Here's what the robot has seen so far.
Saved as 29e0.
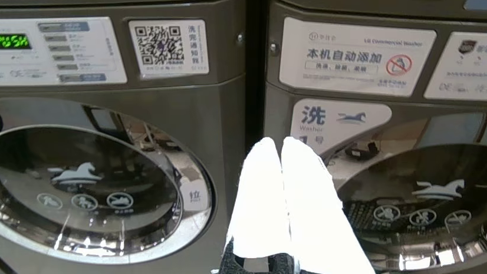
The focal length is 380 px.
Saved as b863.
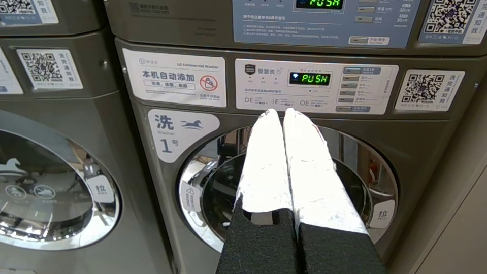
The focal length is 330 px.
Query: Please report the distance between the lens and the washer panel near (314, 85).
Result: 0.582 m or so.
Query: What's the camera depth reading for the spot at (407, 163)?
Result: About 0.704 m.
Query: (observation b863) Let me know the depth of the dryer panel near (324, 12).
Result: Close to 0.495 m.
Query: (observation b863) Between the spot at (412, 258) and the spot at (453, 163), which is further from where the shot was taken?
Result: The spot at (412, 258) is further.
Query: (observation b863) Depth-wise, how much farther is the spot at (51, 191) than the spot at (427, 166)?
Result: 0.173 m farther.
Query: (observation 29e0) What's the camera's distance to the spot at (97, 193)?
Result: Close to 0.786 m.
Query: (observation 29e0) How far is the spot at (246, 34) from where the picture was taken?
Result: That's 0.569 m.
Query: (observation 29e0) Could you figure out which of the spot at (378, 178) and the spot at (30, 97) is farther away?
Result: That would be the spot at (378, 178).
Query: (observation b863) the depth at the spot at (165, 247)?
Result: About 1.099 m from the camera.
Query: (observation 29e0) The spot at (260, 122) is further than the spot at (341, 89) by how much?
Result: About 0.125 m further away.
